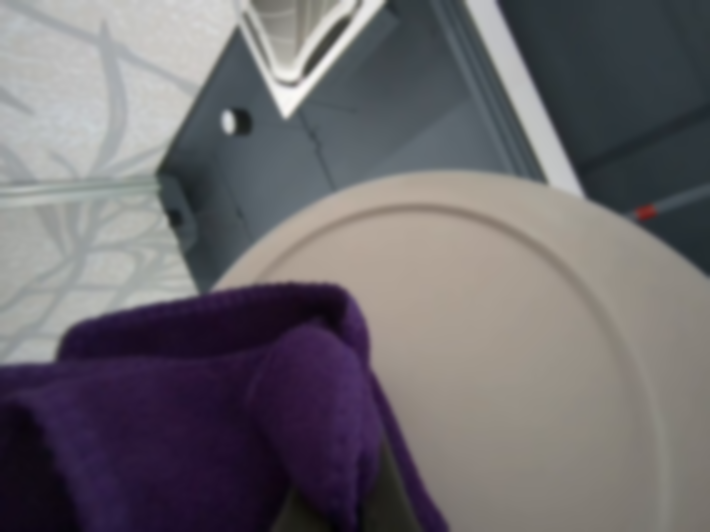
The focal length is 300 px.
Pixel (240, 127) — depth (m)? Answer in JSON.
{"result_m": 2.161}
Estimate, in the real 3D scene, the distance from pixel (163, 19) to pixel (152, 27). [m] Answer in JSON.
{"result_m": 0.020}
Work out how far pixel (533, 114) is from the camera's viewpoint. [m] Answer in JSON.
{"result_m": 1.157}
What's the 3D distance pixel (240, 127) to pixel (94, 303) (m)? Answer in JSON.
{"result_m": 1.890}
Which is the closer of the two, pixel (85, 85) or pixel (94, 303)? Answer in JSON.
{"result": "pixel (85, 85)"}
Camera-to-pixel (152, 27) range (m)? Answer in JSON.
{"result_m": 0.412}
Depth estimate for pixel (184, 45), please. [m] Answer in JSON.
{"result_m": 0.457}
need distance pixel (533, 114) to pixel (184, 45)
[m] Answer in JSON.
{"result_m": 1.198}
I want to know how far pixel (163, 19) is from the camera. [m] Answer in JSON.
{"result_m": 0.409}
